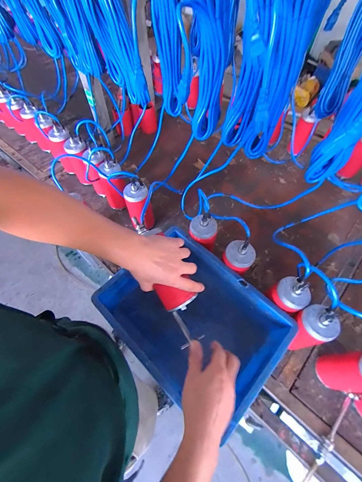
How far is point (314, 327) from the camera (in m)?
0.502
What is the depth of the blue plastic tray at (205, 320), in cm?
57.7
